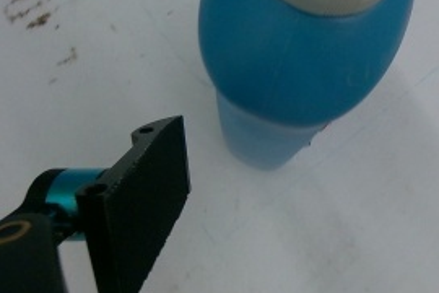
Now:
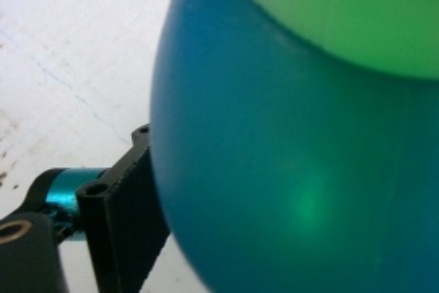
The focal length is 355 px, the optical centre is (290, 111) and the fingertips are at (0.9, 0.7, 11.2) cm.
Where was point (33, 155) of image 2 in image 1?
[73, 5]
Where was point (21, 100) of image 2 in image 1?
out of view
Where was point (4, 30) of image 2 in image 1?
out of view
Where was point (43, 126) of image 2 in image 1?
out of view
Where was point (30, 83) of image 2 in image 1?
out of view
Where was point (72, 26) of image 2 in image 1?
out of view
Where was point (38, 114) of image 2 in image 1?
out of view
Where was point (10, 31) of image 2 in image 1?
out of view
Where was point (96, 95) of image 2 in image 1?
out of view
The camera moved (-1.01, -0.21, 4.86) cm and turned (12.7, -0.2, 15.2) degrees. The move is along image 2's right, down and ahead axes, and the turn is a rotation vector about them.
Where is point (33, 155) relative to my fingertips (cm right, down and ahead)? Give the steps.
Match in image 1: (73, 5)
Lens distortion: small
Without the rotation = (73, 5) rotated by (-12.7, 0.2, -15.2) degrees = (70, 144)
Disparity in x = 70 − 33 = 37 px
Pixels from centre = 70 − 290 = -220 px
Depth = (focal length × move right − pixels from centre × move ahead) / disparity = (355 × (-1.01) − (-220) × 4.86) / 37 = (-358.55 − (-1069.2)) / 37 = 710.65 / 37 = 19.2 cm
Right of the camera ≈ -14.1 cm
Down from the camera ≈ 2.4 cm
Offset = (right, down, depth) − fingertips = (-14.1, 2.4, 19.2) − (0.9, 0.7, 11.2) = (-15.0, 1.7, 8.0) cm
Between the fingers? no
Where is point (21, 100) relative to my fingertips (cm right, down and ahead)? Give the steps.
Match in image 1: out of view, so can't triangulate
Depth ≈ 21.2 cm
Right of the camera = (x − centre x) × depth / focal length = (21 − 290) × 21.2 / 355 = -16.1 cm
Down from the camera = (y − centre y) × depth / focal length = (100 − 111) × 21.2 / 355 = -0.7 cm
Offset = (right, down, depth) − fingertips = (-16.1, -0.7, 21.2) − (0.9, 0.7, 11.2) = (-17.0, -1.4, 10.0) cm
Between the fingers? no
